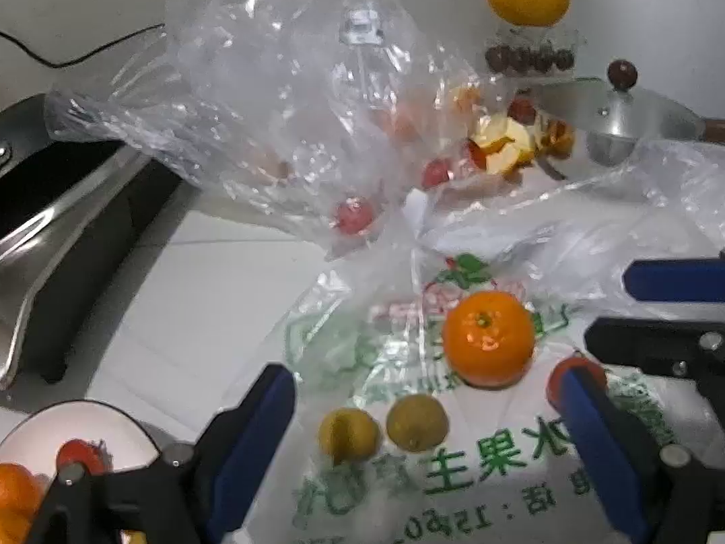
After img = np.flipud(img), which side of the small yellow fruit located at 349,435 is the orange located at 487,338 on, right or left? right
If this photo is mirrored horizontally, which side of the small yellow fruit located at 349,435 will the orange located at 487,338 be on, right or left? left
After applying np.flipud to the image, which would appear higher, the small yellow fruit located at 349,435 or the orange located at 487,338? the small yellow fruit
